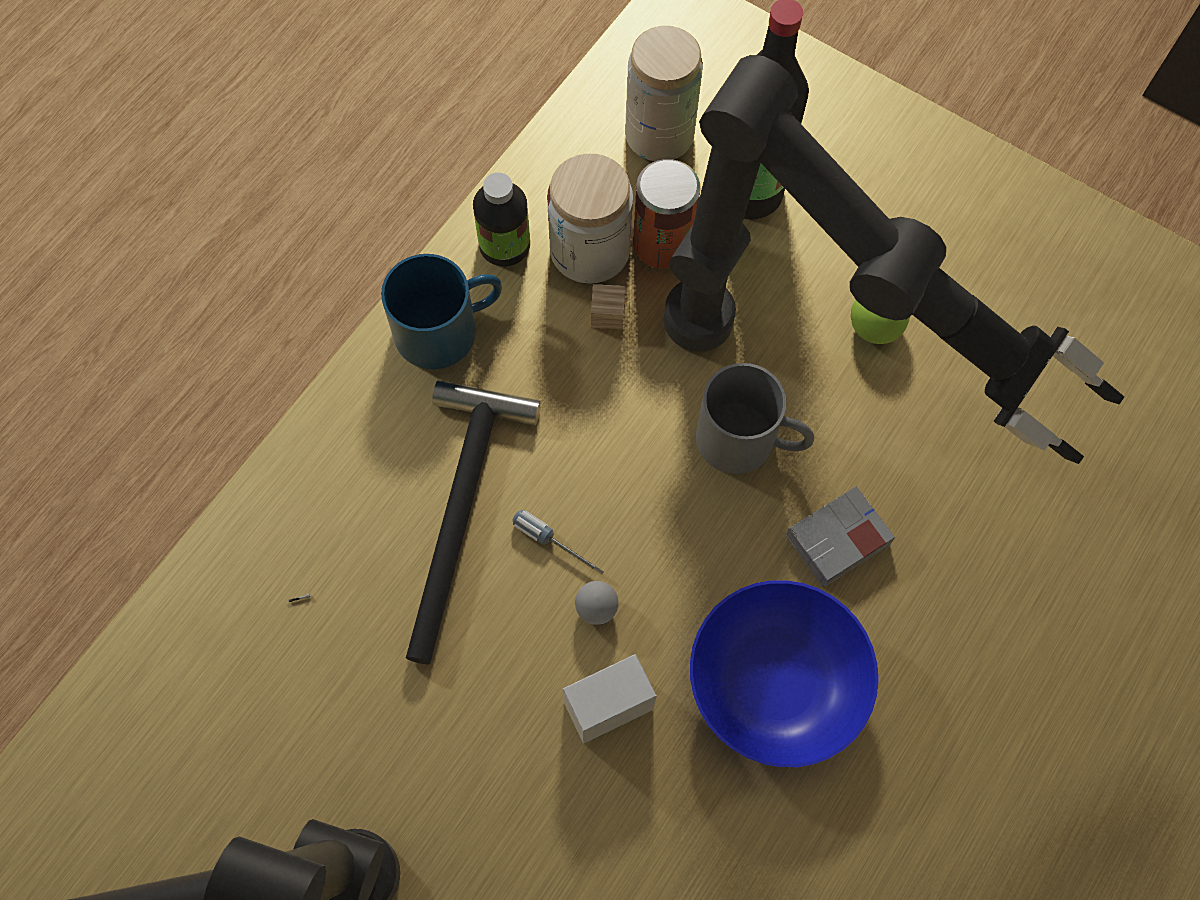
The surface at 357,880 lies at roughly 109 centimeters from the camera.
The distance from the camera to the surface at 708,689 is 127 centimeters.
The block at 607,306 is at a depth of 141 centimeters.
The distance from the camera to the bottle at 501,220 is 139 centimeters.
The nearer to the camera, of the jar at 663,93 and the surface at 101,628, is the jar at 663,93.
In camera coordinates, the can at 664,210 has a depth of 136 centimeters.
